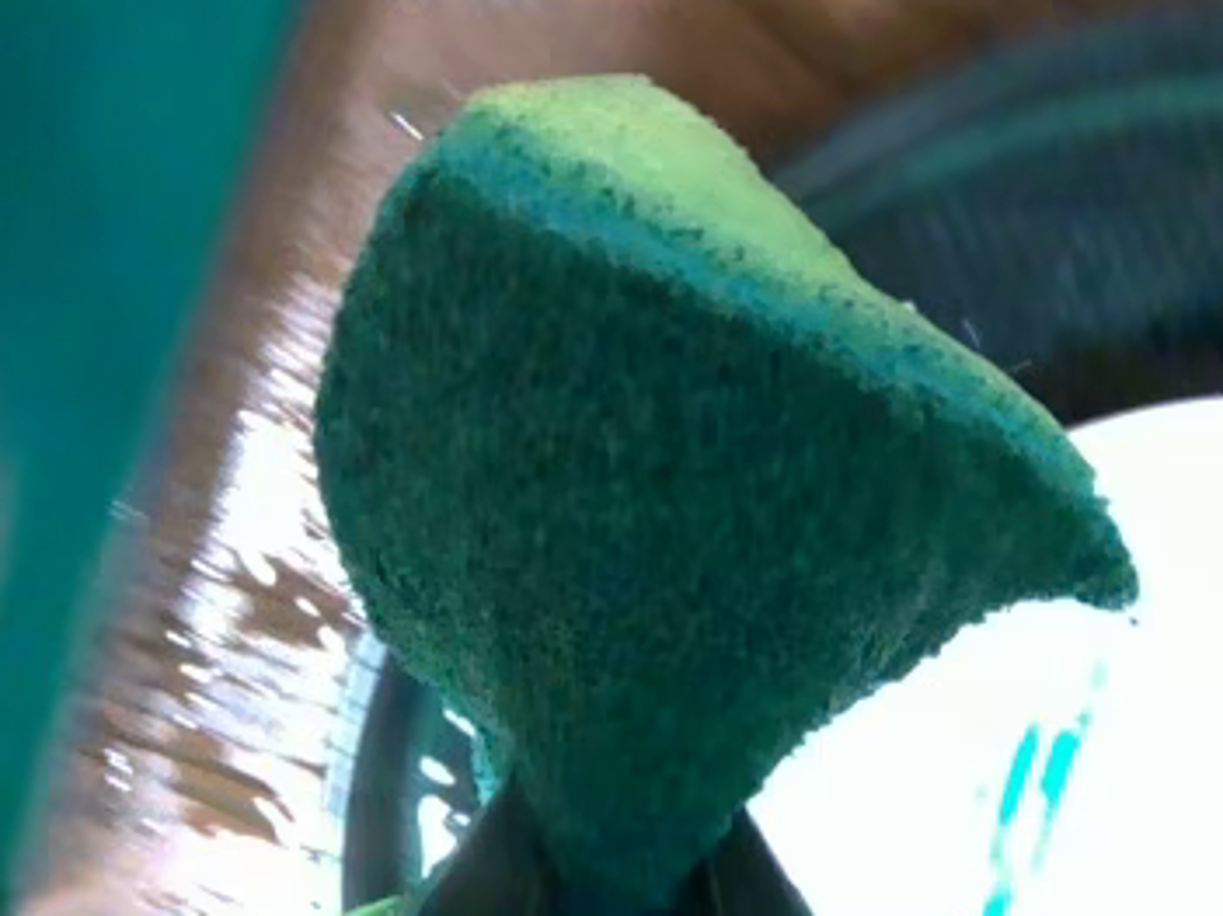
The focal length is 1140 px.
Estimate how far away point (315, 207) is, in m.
0.207
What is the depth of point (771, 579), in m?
0.075
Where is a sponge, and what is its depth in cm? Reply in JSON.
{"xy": [695, 485], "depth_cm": 7.4}
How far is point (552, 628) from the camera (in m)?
0.078
